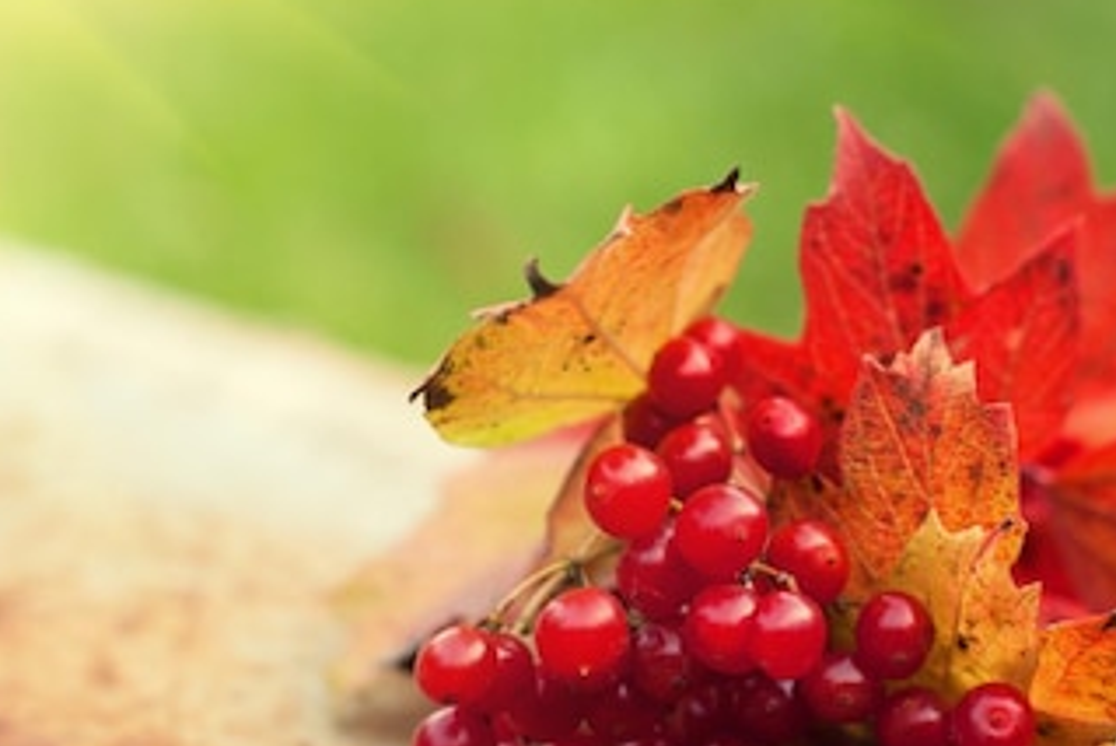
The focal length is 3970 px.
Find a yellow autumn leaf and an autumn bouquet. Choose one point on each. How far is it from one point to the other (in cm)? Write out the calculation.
Yellow autumn leaf: pixel (589, 323), depth ≈ 42.3 cm
Autumn bouquet: pixel (907, 530), depth ≈ 41.7 cm
Difference across the image ≈ 4.0 cm
Depth difference = 42.3 - 41.7 = 0.6 cm
Total distance = sqrt(difference across the image^2 + depth difference^2) = sqrt(4.0^2 + 0.6^2) = 4.0 cm
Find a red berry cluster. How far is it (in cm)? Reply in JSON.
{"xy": [729, 691], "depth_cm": 42.2}
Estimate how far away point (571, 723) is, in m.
0.421
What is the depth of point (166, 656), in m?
0.504
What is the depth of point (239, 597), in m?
0.527
